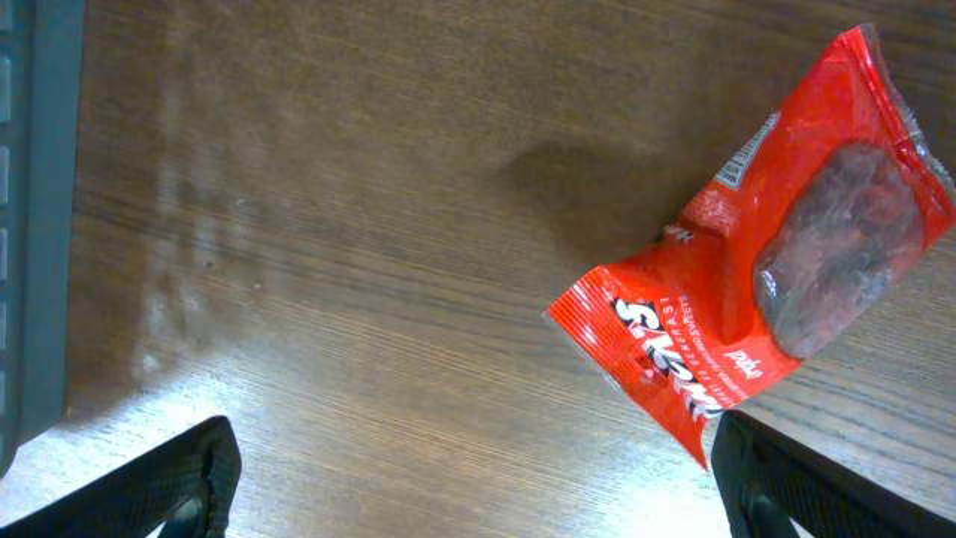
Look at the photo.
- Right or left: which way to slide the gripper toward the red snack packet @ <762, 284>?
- Right
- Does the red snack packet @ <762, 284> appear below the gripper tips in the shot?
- No
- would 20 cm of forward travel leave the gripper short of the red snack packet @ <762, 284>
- No
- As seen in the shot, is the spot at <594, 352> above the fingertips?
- Yes
